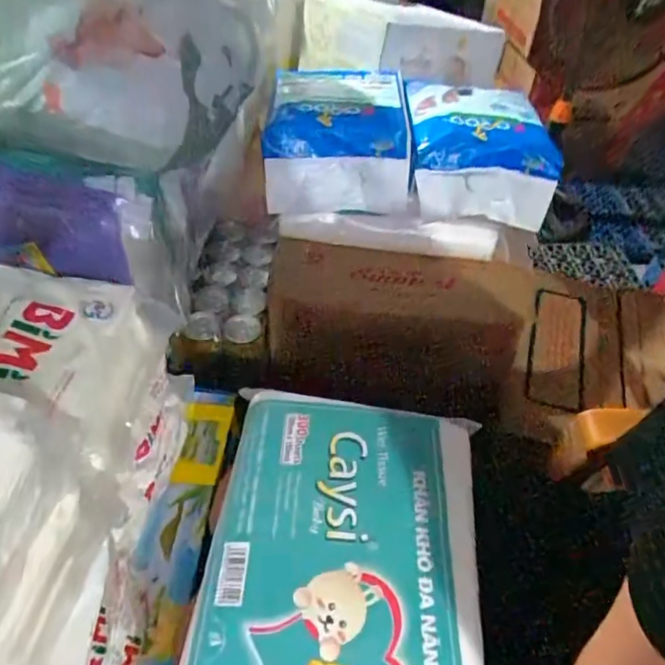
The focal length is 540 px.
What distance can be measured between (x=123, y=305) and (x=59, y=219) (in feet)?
0.641

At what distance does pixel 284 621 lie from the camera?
36.0 cm

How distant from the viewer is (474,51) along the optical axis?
34.56 inches

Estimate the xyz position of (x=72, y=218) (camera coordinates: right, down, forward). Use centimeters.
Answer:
(-28.3, -12.5, 59.4)

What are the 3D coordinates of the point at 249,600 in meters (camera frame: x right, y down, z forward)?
(-0.056, 0.180, 0.368)

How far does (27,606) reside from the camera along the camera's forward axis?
0.325 meters

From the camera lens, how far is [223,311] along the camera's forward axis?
0.754m

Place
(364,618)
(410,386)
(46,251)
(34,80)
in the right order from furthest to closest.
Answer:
(410,386), (46,251), (34,80), (364,618)

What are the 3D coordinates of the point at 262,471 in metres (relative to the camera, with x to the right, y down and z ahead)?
(-0.055, 0.110, 0.434)

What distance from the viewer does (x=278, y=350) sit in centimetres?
76.6

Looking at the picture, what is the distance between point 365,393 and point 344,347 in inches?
4.07

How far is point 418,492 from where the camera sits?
43.4cm

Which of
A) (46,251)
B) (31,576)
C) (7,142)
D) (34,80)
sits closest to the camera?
(31,576)

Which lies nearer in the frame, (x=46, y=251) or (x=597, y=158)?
(x=46, y=251)

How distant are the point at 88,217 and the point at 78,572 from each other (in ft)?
1.231

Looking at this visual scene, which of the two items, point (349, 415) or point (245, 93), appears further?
point (245, 93)

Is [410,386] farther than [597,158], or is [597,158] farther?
[597,158]

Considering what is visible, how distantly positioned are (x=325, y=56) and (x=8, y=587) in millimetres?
1152

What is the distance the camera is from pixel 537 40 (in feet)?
4.965

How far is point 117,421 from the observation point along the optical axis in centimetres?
43.2

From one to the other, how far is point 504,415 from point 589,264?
0.903 m

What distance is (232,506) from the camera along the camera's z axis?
0.424m

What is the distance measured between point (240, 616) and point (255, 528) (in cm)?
5.9
